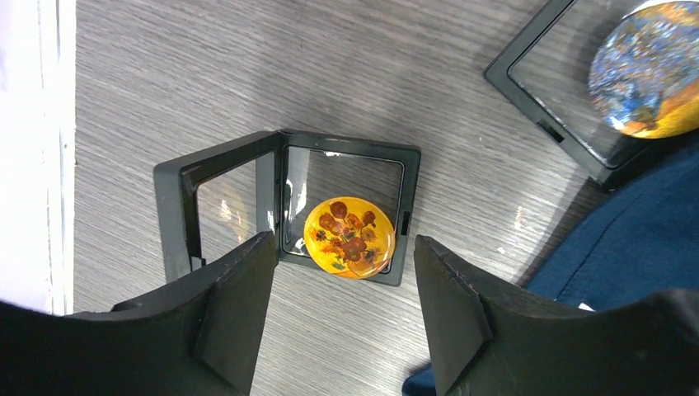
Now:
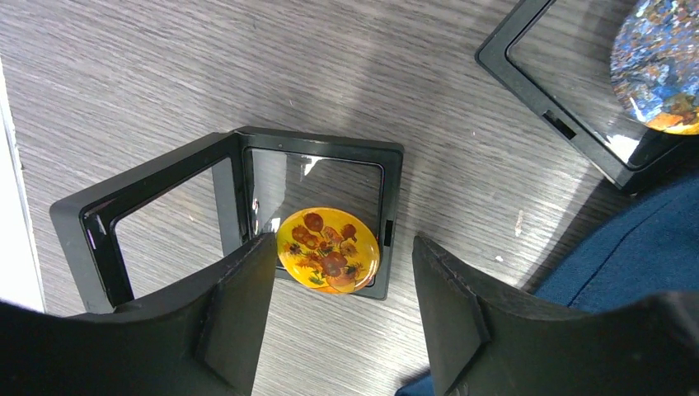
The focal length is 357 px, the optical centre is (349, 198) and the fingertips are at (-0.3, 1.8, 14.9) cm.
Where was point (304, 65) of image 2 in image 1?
[341, 79]
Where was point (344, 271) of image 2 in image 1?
[363, 255]
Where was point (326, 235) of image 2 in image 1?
[349, 221]
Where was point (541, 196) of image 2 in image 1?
[536, 194]
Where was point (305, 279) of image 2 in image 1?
[328, 264]
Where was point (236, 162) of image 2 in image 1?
[277, 157]
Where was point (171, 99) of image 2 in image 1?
[221, 104]
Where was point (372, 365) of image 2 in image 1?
[382, 355]
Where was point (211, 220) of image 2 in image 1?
[244, 213]
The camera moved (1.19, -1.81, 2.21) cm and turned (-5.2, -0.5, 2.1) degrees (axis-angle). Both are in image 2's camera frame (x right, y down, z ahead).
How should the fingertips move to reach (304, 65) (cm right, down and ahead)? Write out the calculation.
In image 1: (341, 79)
Lens distortion: small
With the camera's turn undone = (341, 79) rotated by (5.2, 0.5, -2.1) degrees = (339, 42)
Disparity in x = 339 - 304 = 35 px
Pixels from centre = 339 - 349 = -10 px
Depth = (focal length · move right - pixels from centre · move ahead) / disparity = (357 · 1.19 - (-10) · 2.21) / 35 = (424.83 - (-22.1)) / 35 = 446.93 / 35 = 12.8 cm
Right of the camera = (x - centre x) · depth / focal length = (304 - 349) · 12.8 / 357 = -1.6 cm
Down from the camera = (y - centre y) · depth / focal length = (65 - 198) · 12.8 / 357 = -4.8 cm
From the fingertips = (right, down, depth) - fingertips = (-1.6, -4.8, 12.8) - (-0.3, 1.8, 14.9) = (-1.3, -6.6, -2.1) cm
Would closing now pinch that exact spot? no
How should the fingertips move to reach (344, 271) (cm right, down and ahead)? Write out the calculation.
In image 1: (363, 255)
Lens distortion: small
With the camera's turn undone = (363, 255) rotated by (5.2, 0.5, -2.1) degrees = (367, 222)
Disparity in y = 222 - 271 = -49 px
Pixels from centre = 222 - 198 = 24 px
Depth = (focal length · move down - pixels from centre · move ahead) / disparity = (357 · (-1.81) - 24 · 2.21) / (-49) = (-646.17 - 53.04) / (-49) = -699.21 / (-49) = 14.3 cm
Right of the camera = (x - centre x) · depth / focal length = (344 - 349) · 14.3 / 357 = -0.2 cm
Down from the camera = (y - centre y) · depth / focal length = (271 - 198) · 14.3 / 357 = 2.9 cm
From the fingertips = (right, down, depth) - fingertips = (-0.2, 2.9, 14.3) - (-0.3, 1.8, 14.9) = (0.1, 1.1, -0.6) cm
Would closing now pinch that exact spot? yes
